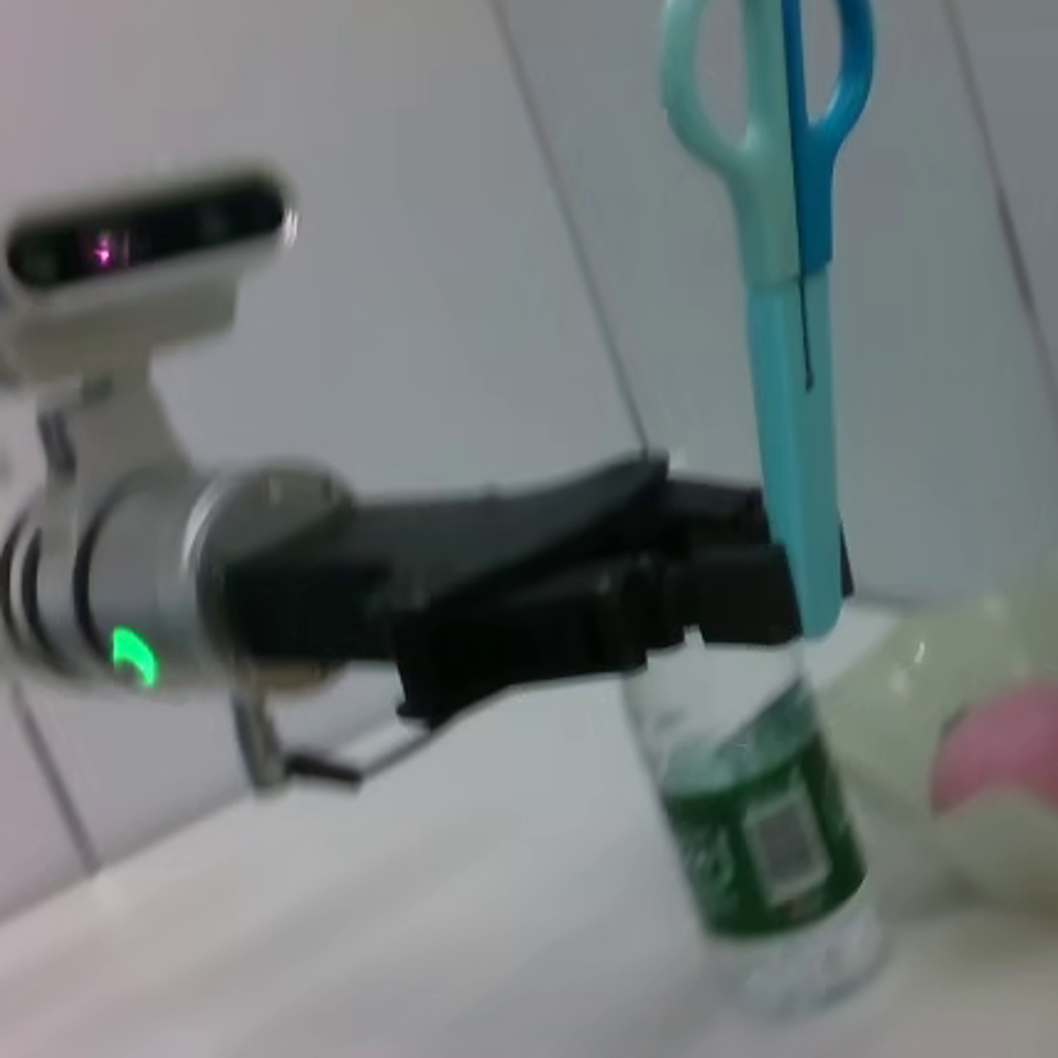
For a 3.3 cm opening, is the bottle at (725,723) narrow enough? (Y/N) N
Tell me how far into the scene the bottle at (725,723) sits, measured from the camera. Estimated at 45.4 cm.
